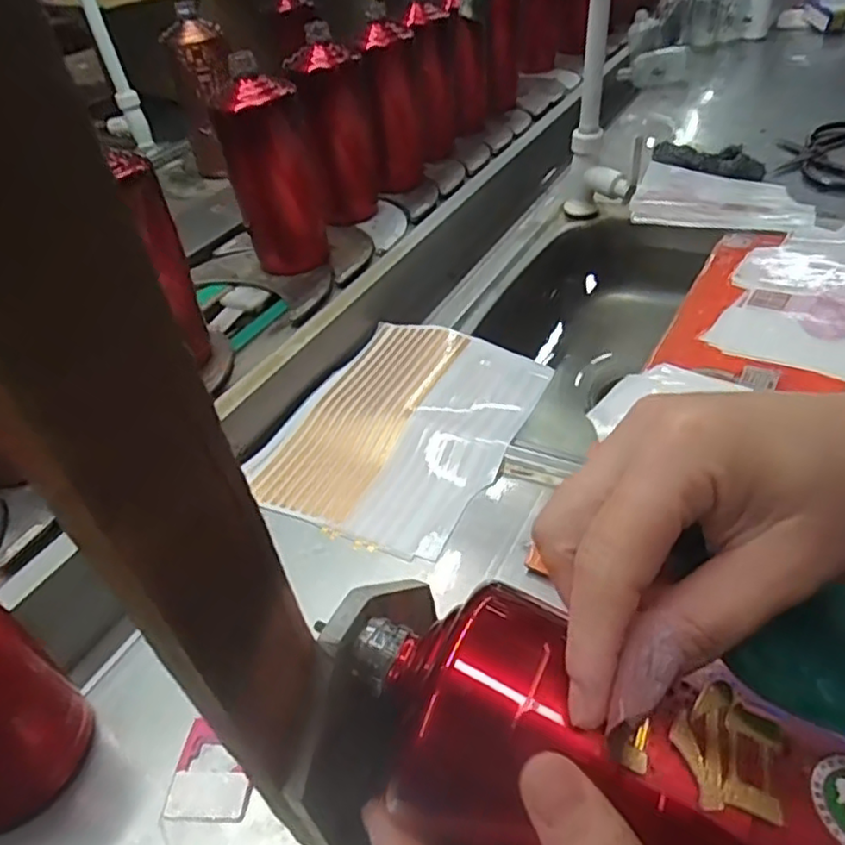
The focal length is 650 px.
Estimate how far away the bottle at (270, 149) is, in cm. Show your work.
Edges: (235, 51), (301, 274)
Real size ≈ 23.3 cm
Apparent size = √((301 - 235)² + (274 - 51)²) = 233 px
Depth = focal length × real size / apparent size = 650 × 23.3 / 233 = 65.0 cm
